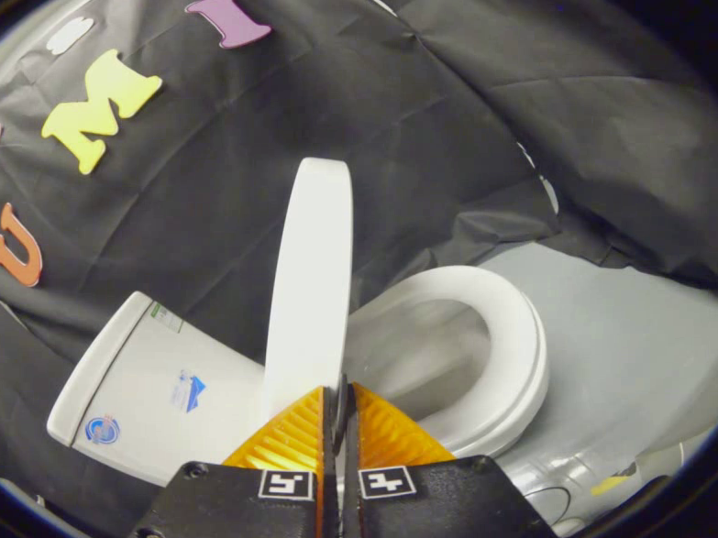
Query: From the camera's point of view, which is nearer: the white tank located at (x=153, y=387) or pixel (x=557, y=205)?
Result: the white tank located at (x=153, y=387)
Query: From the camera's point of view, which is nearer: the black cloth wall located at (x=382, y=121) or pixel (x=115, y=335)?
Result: pixel (x=115, y=335)
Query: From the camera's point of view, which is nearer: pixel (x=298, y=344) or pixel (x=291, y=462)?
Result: pixel (x=291, y=462)
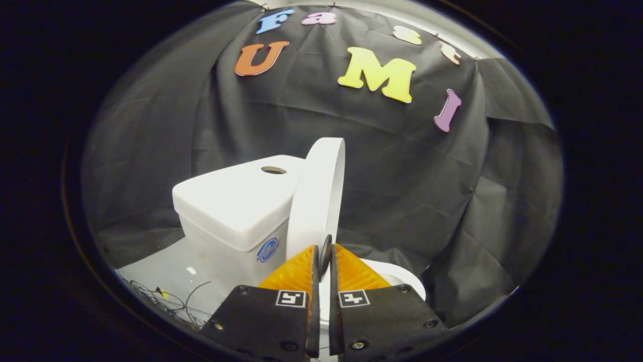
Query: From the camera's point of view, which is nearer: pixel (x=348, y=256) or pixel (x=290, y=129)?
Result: pixel (x=348, y=256)
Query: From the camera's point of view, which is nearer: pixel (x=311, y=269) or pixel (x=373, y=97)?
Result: pixel (x=311, y=269)
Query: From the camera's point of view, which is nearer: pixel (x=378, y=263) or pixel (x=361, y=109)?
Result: pixel (x=378, y=263)
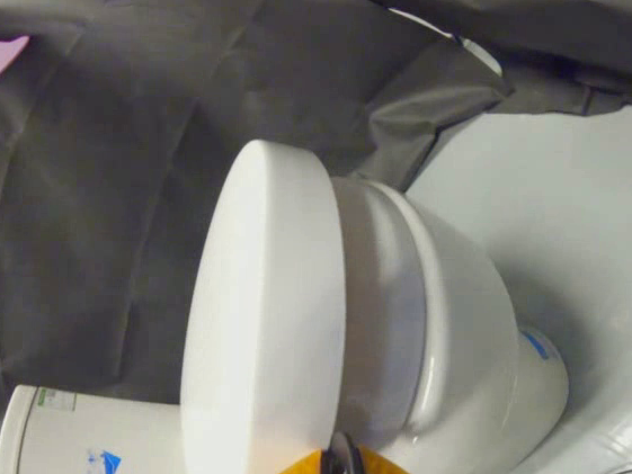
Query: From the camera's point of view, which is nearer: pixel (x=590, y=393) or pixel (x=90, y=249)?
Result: pixel (x=590, y=393)
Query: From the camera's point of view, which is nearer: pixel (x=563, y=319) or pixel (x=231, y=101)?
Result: pixel (x=563, y=319)
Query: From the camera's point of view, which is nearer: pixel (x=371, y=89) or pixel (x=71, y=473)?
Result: pixel (x=71, y=473)
